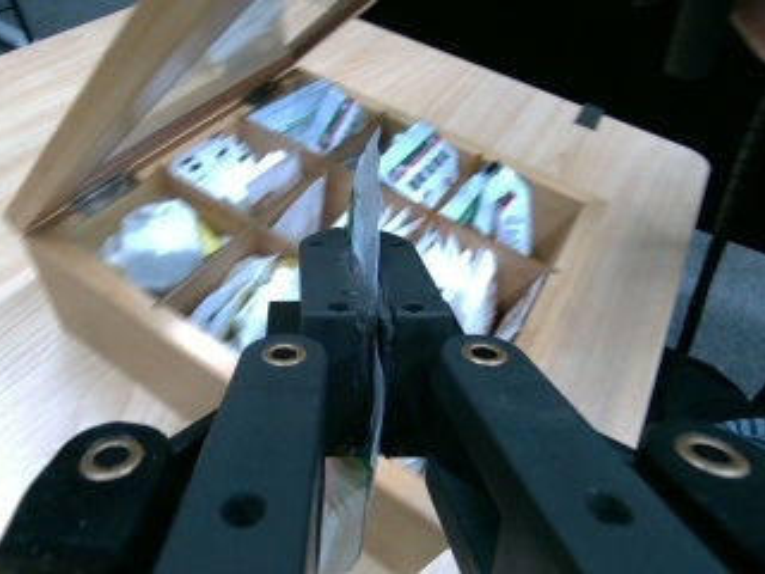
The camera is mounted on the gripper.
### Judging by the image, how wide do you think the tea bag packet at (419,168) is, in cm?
4.6 cm

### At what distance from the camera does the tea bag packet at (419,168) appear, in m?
0.313 m

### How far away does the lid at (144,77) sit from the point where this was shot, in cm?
16.2 cm

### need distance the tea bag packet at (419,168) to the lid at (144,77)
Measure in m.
0.191 m

